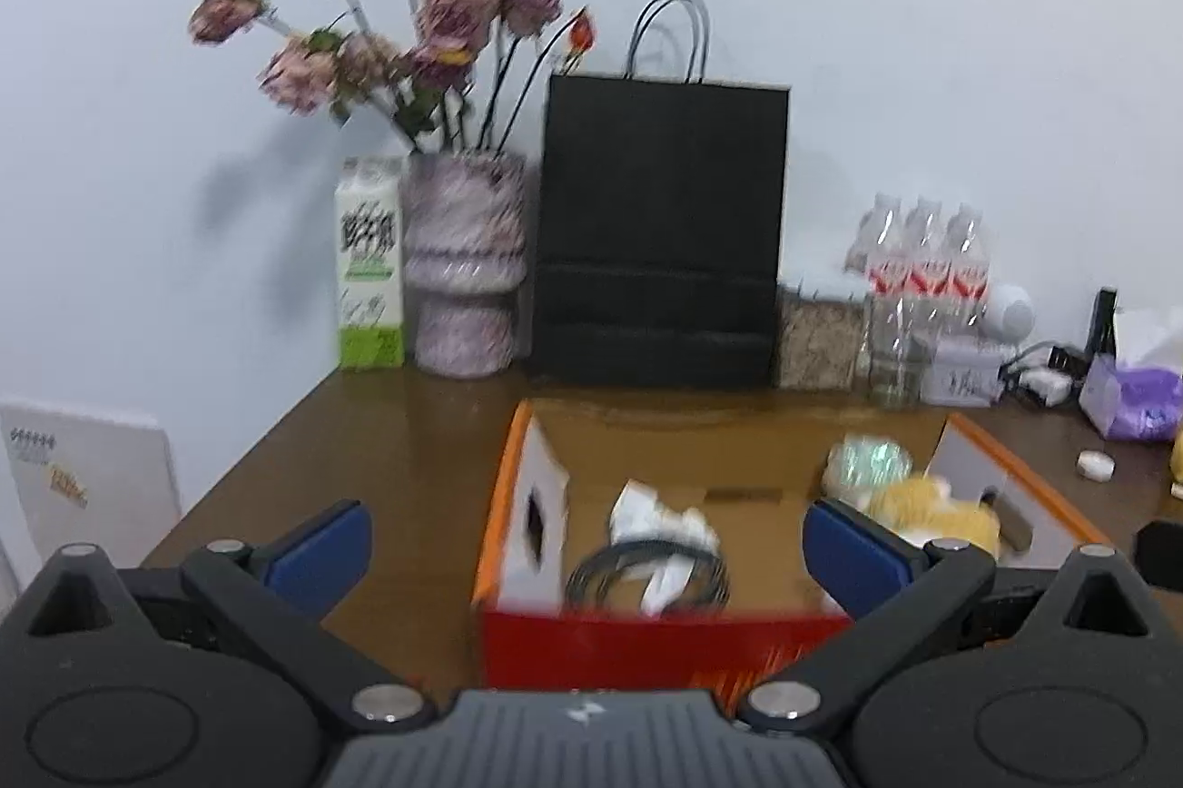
Pick the farther one: the white tissue located at (636, 517) or the cardboard box located at (747, 468).
the cardboard box
Camera distance of the milk carton?
~68.8 centimeters
Please tell me how long the milk carton is.
~23.1 centimeters
